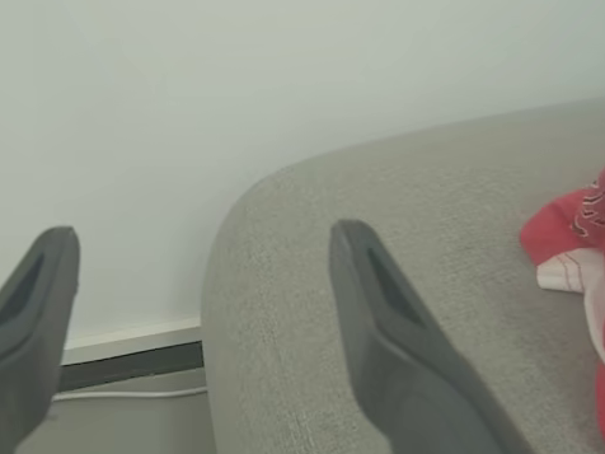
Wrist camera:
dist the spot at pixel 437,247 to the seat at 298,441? 12.2 centimetres
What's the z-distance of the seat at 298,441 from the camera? 28.1 centimetres
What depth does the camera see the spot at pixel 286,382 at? 30.5 centimetres
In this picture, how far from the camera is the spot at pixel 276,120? 58.6 centimetres
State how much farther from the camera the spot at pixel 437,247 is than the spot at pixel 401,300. 24.0 centimetres
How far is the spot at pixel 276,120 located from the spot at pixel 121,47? 15.9 centimetres
